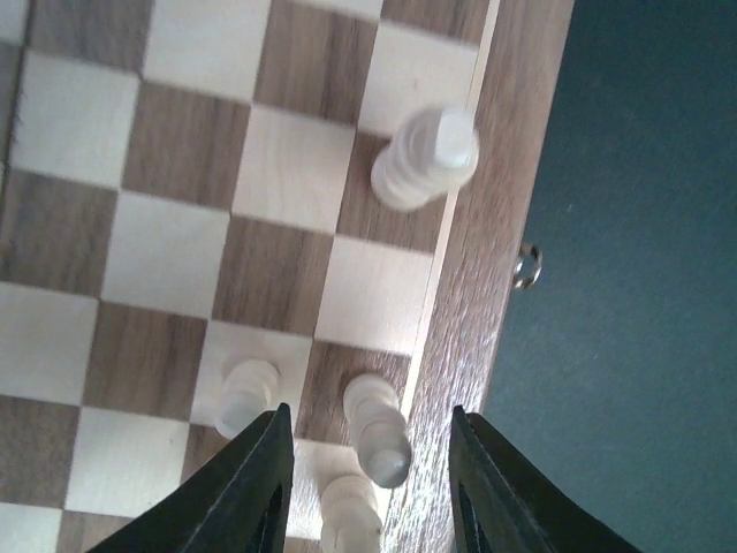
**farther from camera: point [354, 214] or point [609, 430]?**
point [609, 430]

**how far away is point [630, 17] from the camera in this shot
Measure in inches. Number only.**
6.3

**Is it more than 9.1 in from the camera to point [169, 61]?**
no

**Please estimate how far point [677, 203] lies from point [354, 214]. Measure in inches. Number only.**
4.9

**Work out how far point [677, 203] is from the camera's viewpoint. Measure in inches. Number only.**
6.6

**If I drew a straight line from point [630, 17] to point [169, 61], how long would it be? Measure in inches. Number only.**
6.1

